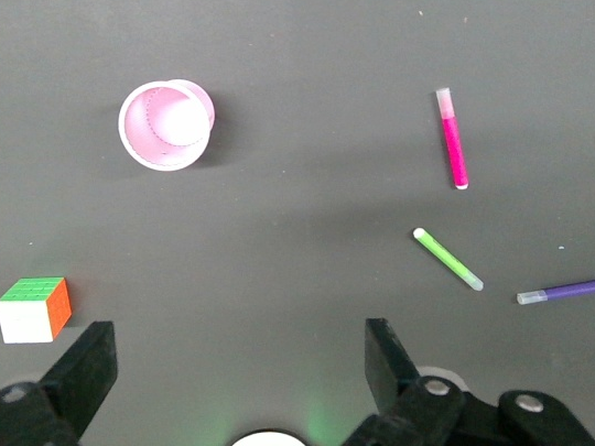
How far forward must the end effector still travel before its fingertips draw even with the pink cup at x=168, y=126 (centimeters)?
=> 36.3 cm.
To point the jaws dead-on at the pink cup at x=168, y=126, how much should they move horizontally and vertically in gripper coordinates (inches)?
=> Left by 4.4 in, up by 4.1 in.
